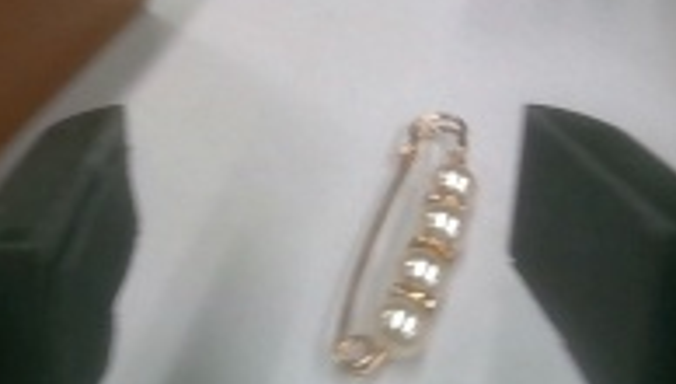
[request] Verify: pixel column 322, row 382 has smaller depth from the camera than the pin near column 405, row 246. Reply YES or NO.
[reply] YES
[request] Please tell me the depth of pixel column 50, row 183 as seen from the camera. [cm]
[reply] about 7.6 centimeters
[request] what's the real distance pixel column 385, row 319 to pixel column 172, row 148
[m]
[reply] about 0.062 meters
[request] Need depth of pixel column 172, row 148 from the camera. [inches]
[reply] about 7.0 inches
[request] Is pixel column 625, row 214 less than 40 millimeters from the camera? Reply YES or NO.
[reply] NO
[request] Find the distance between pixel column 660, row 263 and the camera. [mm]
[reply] about 73 millimeters
